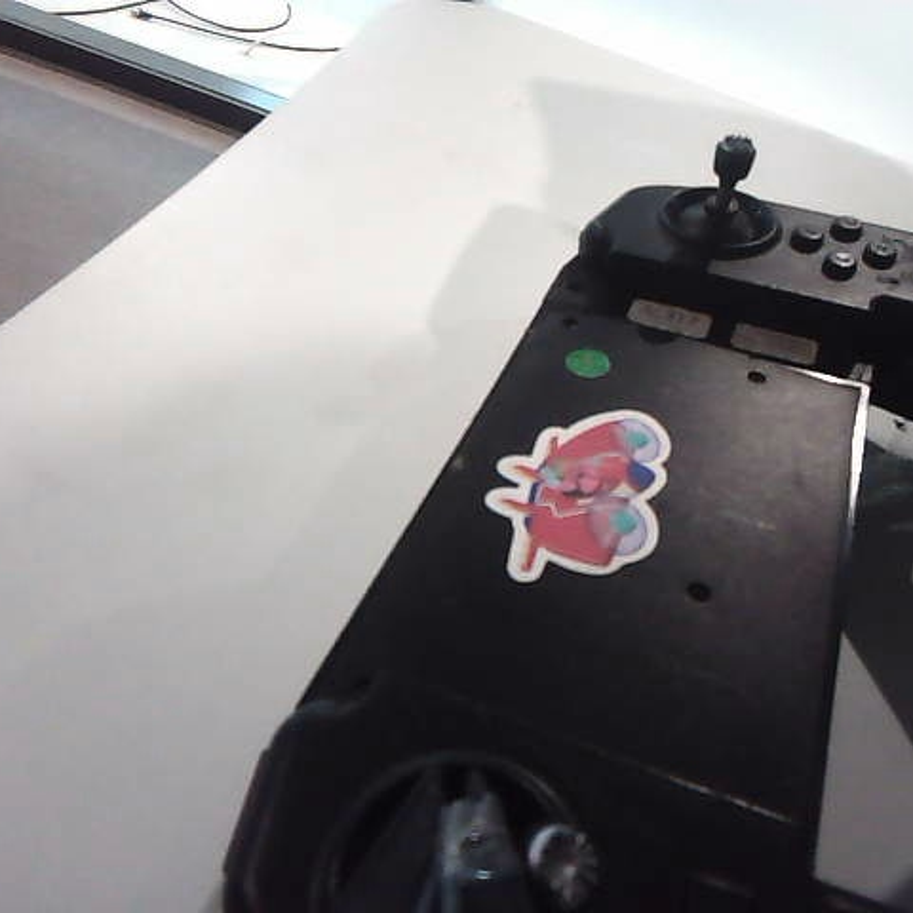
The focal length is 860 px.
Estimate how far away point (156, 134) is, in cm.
150.4
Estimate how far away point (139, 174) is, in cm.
141.5
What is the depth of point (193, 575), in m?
0.173
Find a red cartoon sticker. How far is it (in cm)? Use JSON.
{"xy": [579, 508], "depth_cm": 16.3}
